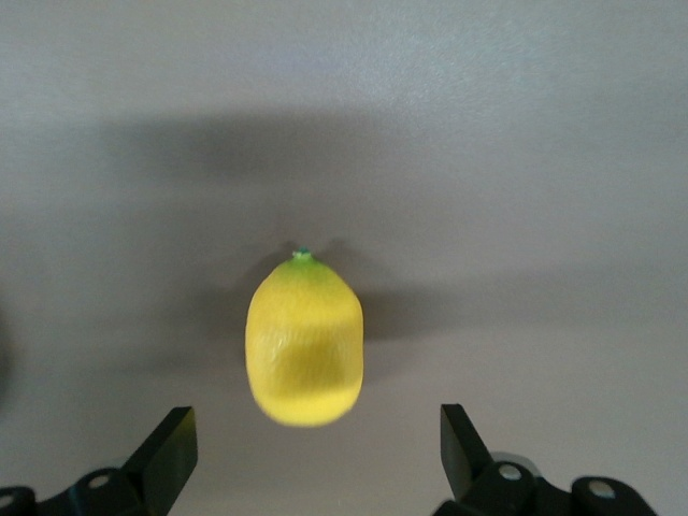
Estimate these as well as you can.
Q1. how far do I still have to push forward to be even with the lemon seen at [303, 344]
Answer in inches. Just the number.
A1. 1.6

